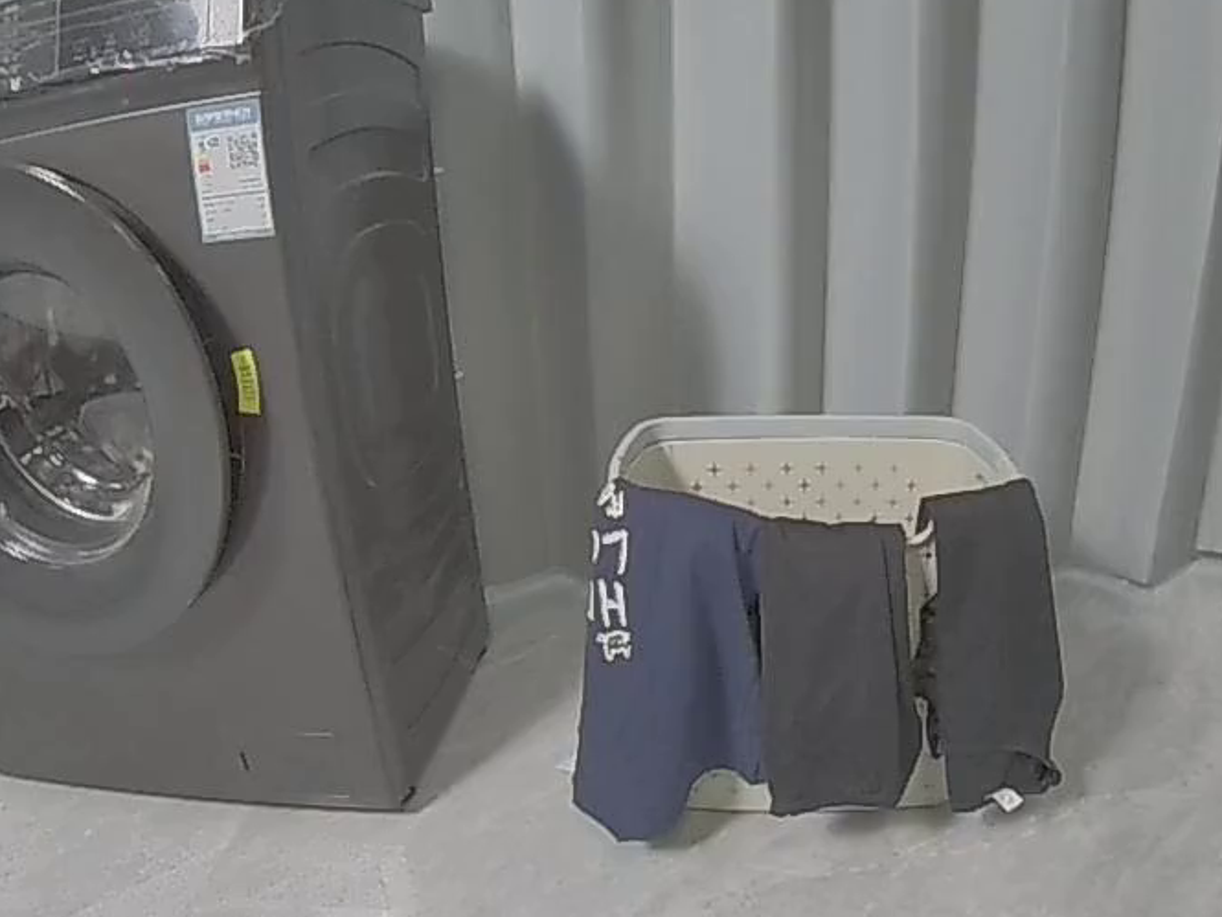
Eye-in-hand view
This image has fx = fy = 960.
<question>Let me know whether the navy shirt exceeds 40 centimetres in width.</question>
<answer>No</answer>
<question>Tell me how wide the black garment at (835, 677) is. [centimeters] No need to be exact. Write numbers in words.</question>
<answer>Thirteen centimetres</answer>
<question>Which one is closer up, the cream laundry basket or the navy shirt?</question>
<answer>The navy shirt</answer>
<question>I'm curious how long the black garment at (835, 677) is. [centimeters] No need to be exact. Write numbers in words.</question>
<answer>Twenty-five centimetres</answer>
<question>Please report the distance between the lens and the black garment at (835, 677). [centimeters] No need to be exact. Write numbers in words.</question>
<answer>Eighty-two centimetres</answer>
